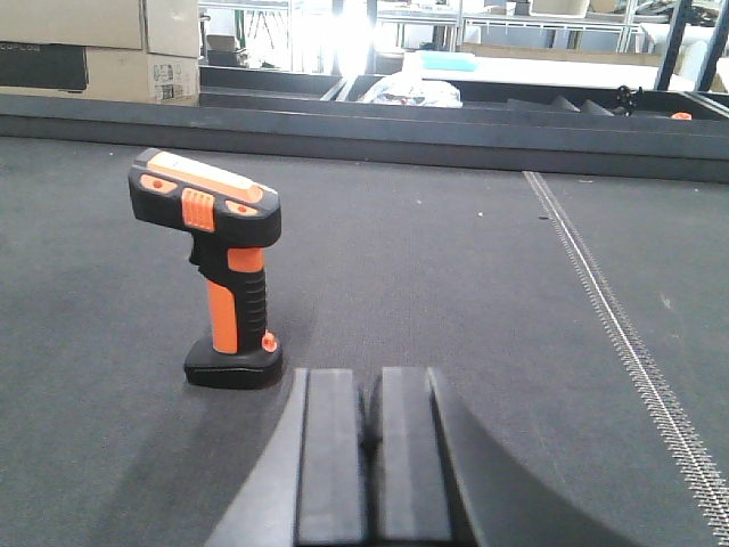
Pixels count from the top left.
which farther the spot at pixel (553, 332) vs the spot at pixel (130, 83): spot at pixel (130, 83)
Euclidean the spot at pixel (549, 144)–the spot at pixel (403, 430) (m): 0.955
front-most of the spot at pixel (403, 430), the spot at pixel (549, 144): spot at pixel (403, 430)
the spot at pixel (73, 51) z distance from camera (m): 0.987
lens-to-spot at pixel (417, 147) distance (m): 0.990
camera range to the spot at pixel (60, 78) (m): 1.008
